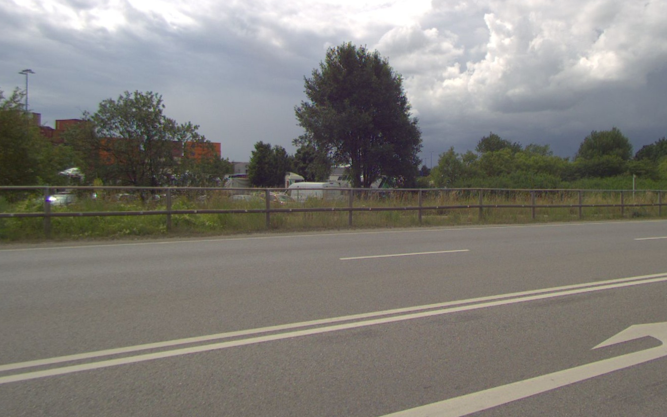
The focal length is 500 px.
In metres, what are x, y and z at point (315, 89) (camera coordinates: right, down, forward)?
(-1.49, -9.53, 40.82)

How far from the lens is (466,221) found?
16.0 meters

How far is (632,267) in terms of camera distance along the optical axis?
8.22 metres

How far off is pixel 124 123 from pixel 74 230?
37.8 feet

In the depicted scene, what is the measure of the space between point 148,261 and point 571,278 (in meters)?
6.66

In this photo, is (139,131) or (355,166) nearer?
(139,131)

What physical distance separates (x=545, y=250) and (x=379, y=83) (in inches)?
1219

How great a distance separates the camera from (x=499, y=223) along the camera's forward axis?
615 inches

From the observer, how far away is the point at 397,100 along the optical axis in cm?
4151

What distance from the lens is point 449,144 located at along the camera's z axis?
4688 centimetres

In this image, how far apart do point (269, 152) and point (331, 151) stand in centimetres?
2503

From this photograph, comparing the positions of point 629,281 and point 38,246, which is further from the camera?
point 38,246

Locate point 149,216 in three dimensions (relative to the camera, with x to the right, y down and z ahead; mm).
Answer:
(-4833, 182, 13372)

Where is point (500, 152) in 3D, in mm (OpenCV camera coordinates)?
(19386, -6185, 56199)

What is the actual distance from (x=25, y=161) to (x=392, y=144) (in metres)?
28.0

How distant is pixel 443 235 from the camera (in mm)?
12227

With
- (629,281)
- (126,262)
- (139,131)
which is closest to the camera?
(629,281)

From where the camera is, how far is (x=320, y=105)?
38.6 m

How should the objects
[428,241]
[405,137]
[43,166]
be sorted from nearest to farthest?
[428,241] → [43,166] → [405,137]

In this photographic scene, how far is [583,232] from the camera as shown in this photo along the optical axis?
13359 mm

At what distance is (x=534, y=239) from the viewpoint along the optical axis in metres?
11.7

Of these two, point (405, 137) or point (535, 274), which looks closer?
point (535, 274)

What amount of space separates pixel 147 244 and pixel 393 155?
31.8 m
